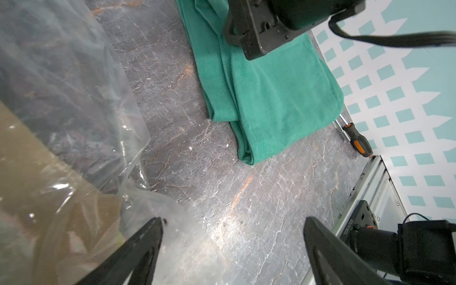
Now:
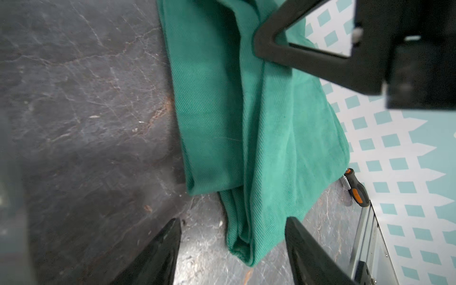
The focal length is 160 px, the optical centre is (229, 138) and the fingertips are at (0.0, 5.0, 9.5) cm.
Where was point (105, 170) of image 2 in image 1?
[157, 106]
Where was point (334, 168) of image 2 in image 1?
[327, 113]
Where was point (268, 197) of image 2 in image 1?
[255, 122]
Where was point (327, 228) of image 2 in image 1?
[323, 167]
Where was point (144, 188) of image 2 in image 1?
[179, 118]
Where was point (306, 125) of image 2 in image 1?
[295, 80]
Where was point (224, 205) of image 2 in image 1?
[234, 132]
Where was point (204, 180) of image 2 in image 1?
[221, 112]
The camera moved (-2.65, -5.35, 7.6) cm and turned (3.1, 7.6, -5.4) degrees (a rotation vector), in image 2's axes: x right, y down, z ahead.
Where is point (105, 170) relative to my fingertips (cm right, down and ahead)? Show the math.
Match in image 1: (157, 106)
Lens distortion: small, but non-square pixels can throw off triangulation
Estimated depth ≈ 10.2 cm
Right of the camera ≈ -8.0 cm
Down from the camera ≈ 1.9 cm
From the fingertips = (right, down, depth) − fingertips = (-8.0, 1.9, 10.2) − (0.0, 5.0, 9.5) = (-8.0, -3.1, 0.7) cm
Between the fingers? no
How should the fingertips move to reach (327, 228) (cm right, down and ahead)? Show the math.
Match in image 1: (323, 167)
Lens distortion: small, but non-square pixels can throw off triangulation
Estimated depth ≈ 27.7 cm
Right of the camera ≈ 17.0 cm
Down from the camera ≈ 14.6 cm
From the fingertips = (right, down, depth) − fingertips = (17.0, 14.6, 27.7) − (0.0, 5.0, 9.5) = (17.0, 9.6, 18.2) cm
Between the fingers? no
